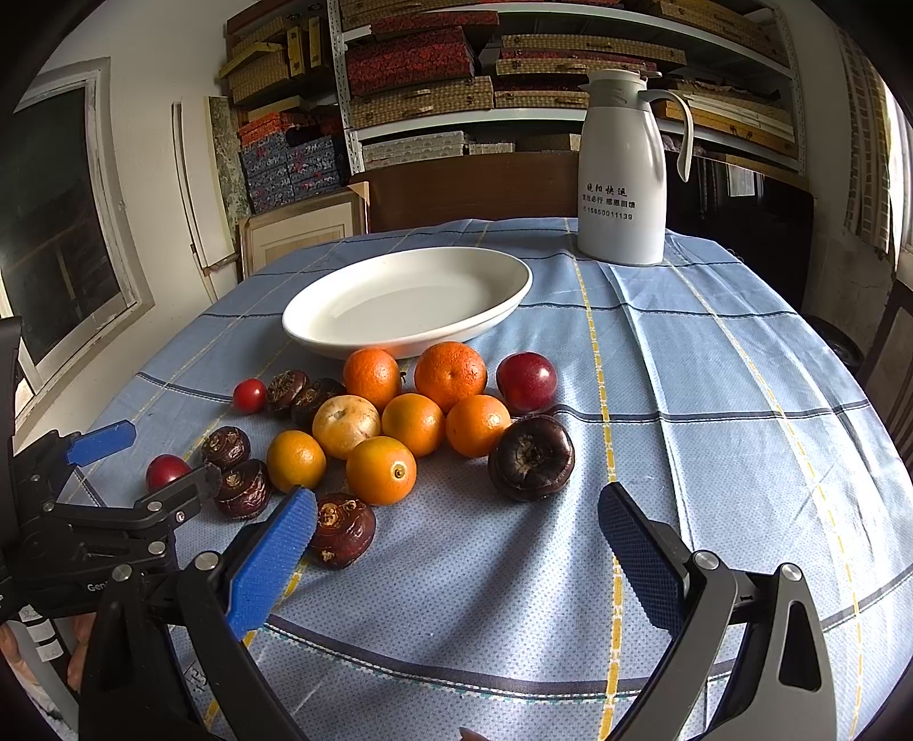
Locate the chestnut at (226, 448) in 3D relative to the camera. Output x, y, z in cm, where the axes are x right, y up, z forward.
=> (-16.0, -4.2, 20.1)
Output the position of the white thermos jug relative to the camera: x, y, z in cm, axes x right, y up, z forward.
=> (21.7, 30.2, 35.7)
